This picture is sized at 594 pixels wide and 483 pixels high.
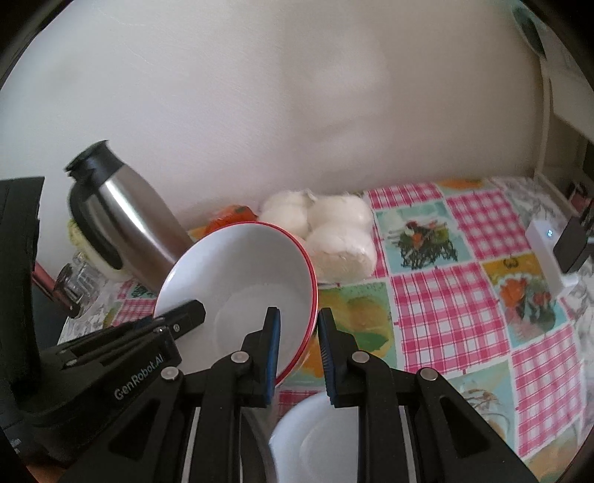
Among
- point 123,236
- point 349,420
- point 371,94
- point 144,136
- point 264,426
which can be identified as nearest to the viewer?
point 349,420

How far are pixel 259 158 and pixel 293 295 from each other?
0.985 ft

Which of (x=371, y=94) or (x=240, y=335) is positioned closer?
(x=240, y=335)

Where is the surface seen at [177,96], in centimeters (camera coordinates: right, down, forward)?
(-20.0, -26.9, 27.6)

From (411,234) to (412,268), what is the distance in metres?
0.057

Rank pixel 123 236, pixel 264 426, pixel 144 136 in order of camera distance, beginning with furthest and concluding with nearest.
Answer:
pixel 144 136, pixel 123 236, pixel 264 426

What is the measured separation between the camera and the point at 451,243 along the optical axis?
0.246 metres

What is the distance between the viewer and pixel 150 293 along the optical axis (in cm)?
35.7

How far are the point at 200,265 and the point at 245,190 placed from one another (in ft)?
0.963

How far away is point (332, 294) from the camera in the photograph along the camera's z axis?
0.253m

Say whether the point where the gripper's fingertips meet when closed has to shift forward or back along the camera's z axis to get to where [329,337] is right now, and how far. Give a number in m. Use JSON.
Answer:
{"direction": "back", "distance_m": 0.039}

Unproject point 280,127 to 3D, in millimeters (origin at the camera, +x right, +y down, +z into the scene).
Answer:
(-25, -207, 327)

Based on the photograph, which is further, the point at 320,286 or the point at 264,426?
the point at 320,286

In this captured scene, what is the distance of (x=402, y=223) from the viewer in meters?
0.293

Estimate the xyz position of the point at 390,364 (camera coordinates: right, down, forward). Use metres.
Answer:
(0.088, 0.101, 0.182)

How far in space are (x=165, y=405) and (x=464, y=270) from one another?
292 millimetres

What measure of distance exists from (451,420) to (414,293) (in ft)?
0.637

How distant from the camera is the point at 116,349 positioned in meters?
0.068

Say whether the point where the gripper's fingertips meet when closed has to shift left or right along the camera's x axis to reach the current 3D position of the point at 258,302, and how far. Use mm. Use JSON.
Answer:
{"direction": "left", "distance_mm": 28}

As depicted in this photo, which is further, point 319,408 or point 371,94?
point 371,94

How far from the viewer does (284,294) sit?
15.5 centimetres

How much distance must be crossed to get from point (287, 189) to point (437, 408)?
404mm

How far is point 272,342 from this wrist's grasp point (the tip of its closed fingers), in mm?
43

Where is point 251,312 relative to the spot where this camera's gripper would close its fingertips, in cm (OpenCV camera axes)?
(-3.4, 0.5, 3.2)

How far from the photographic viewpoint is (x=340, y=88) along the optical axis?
27.3 centimetres

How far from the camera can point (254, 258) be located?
0.517 feet

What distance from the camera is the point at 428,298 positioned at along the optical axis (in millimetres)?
212
